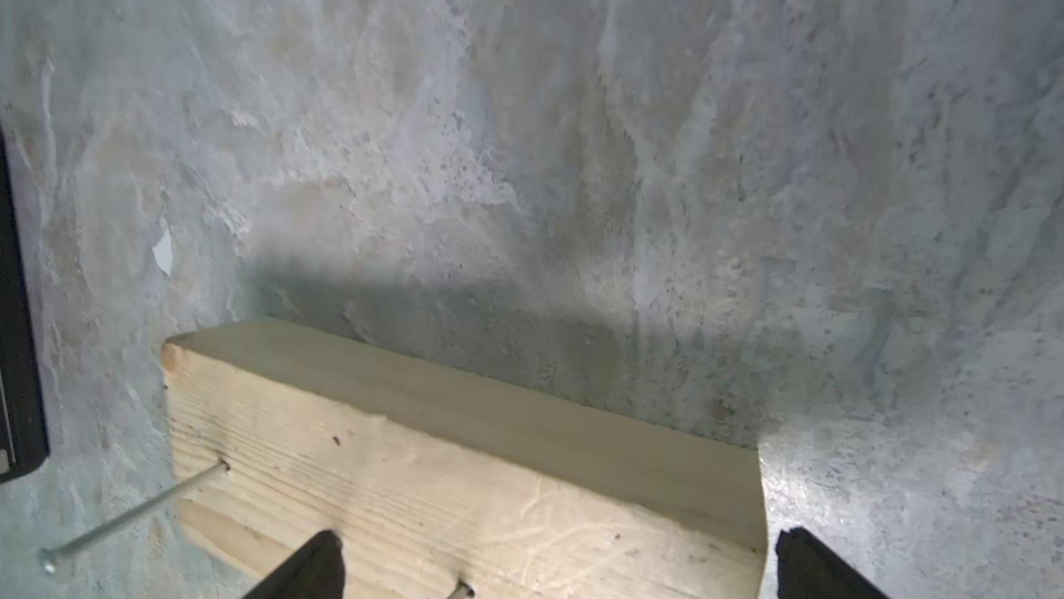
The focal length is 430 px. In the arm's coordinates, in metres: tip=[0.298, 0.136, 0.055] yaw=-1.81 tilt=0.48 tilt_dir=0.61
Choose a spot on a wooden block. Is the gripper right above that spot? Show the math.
Wooden block: at (470, 478)
Where the gripper would land: (571, 524)
Error right in the image ≈ -0.029 m
Error up in the image ≈ 0.005 m
Image right, in the arm's axes = (cos(yaw), sin(yaw)) = (cos(-1.81), sin(-1.81)) = (-0.237, -0.972)
Image up, in the arm's axes = (-sin(yaw), cos(yaw)) = (0.972, -0.237)
Move = error right × image right + error up × image up = -0.029 × (-0.237, -0.972) + 0.005 × (0.972, -0.237) = (0.012, 0.027) m
Goal = tip + move = (0.298, 0.136) + (0.012, 0.027) = (0.310, 0.163) m
Length of the move = √(0.012² + 0.027²) = 0.030 m
Lined up (within 0.02 m)? 0.030 ≥ 0.02, so no
